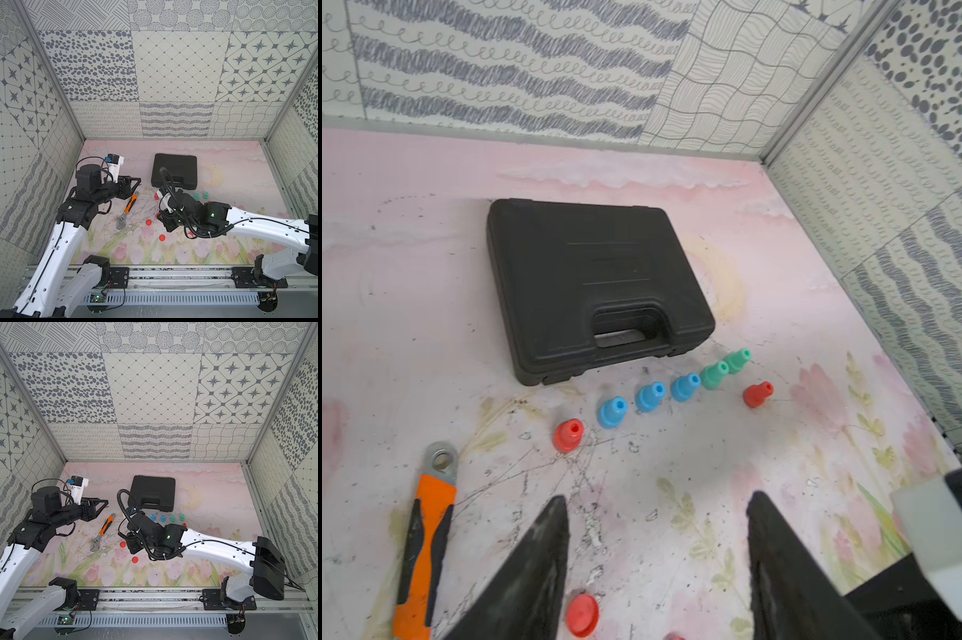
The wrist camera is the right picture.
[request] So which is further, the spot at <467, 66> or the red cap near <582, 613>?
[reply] The spot at <467, 66>.
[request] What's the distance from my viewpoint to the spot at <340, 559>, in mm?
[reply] About 265 millimeters.
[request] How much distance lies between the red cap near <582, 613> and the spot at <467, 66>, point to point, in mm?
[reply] About 574 millimeters.
